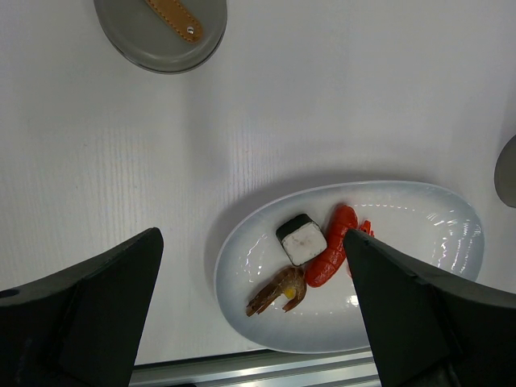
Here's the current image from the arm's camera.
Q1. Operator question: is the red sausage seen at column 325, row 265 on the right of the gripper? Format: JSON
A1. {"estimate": true}

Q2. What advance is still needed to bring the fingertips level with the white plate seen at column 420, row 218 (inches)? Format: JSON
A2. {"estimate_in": 5.5}

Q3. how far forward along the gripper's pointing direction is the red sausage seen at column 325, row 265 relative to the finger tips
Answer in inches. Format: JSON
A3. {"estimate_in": 3.0}

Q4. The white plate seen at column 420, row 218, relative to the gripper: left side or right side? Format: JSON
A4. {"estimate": "right"}

